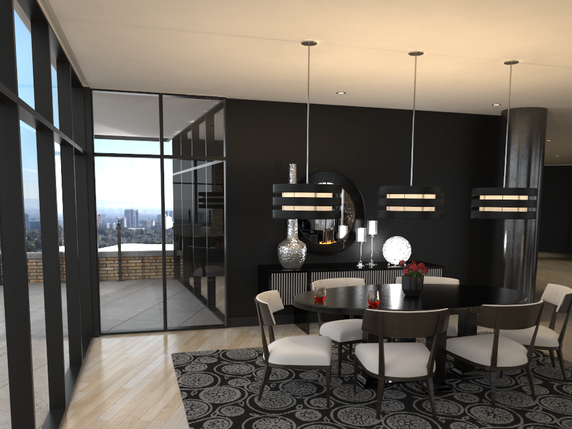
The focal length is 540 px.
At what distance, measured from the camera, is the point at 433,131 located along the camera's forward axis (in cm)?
721

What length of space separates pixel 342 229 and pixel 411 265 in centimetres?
251

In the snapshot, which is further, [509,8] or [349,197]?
[349,197]

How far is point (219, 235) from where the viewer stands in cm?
648

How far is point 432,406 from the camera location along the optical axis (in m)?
3.73

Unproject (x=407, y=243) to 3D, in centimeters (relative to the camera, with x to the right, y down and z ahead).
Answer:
(148, 36, 656)

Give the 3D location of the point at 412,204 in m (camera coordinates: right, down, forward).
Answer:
(0.99, -0.07, 4.21)

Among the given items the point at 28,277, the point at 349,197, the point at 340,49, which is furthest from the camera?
the point at 349,197

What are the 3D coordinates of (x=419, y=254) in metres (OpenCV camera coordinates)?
(1.80, 0.53, 7.21)

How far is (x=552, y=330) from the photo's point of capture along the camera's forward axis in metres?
4.76

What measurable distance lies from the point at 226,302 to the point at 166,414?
8.80 feet

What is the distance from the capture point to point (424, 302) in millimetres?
4172

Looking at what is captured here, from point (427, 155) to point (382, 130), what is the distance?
0.72 metres

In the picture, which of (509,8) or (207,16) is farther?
(207,16)

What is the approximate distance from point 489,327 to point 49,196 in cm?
330

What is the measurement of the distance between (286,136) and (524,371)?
373 centimetres

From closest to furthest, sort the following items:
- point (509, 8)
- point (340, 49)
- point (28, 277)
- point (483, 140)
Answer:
1. point (28, 277)
2. point (509, 8)
3. point (340, 49)
4. point (483, 140)

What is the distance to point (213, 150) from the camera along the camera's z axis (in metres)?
6.43

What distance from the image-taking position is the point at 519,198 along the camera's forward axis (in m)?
4.53

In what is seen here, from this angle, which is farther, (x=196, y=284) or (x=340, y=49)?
(x=196, y=284)

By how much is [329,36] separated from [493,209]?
6.47 feet

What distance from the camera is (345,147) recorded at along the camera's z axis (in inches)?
271

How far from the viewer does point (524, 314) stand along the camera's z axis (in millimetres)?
3923
